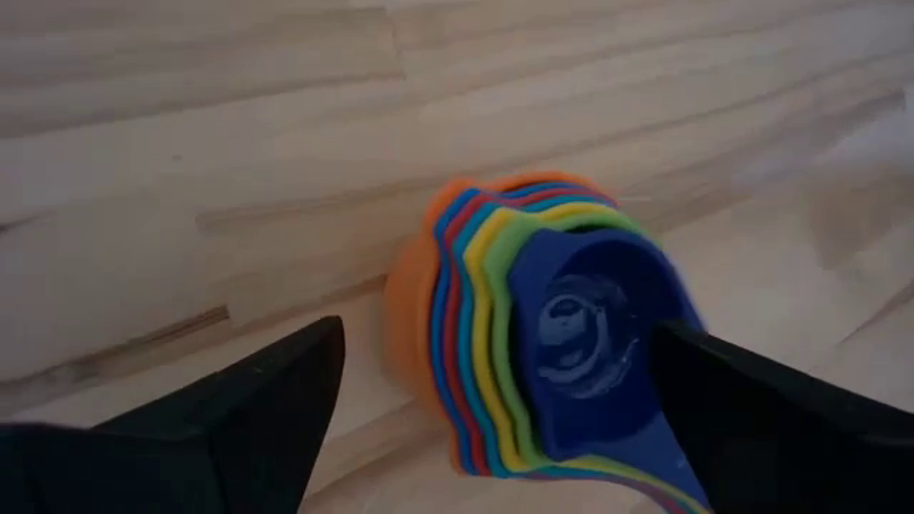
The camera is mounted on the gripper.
to reach the nested measuring cups at (550, 343) the gripper should move how much each direction in its frame
Give it in inches. Digits only. Positive means right and down and forward. -> (+0.5, +0.3, +0.4)
